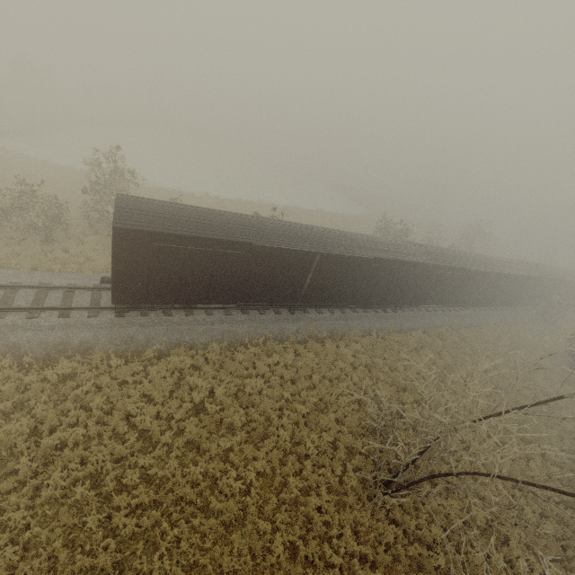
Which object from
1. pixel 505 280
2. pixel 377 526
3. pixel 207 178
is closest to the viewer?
pixel 377 526

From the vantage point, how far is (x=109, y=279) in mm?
13258

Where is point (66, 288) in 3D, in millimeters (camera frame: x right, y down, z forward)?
(-10496, 64, 13625)

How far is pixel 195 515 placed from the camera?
8.77m

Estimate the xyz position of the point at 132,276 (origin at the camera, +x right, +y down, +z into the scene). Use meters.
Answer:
(-6.44, -0.47, 11.95)

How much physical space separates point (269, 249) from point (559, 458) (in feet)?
62.6

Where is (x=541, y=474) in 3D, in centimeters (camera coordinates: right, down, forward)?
(1244, 918, 1409)

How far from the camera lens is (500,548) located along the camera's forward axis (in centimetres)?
1045

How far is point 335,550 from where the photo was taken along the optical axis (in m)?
9.12

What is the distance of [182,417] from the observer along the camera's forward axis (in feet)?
36.1

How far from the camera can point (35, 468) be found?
8312 mm

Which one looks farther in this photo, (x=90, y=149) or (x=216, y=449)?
(x=90, y=149)

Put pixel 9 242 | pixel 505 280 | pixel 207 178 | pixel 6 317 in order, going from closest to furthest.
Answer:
pixel 6 317, pixel 9 242, pixel 505 280, pixel 207 178

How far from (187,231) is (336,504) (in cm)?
1177

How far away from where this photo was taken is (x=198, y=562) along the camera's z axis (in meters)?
7.94

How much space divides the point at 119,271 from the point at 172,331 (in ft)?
12.3

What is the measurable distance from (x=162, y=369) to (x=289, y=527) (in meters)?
7.45

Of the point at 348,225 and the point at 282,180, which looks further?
the point at 282,180

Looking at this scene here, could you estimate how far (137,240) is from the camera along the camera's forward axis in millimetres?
11156

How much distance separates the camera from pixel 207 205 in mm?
30375

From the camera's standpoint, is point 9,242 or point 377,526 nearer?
point 377,526
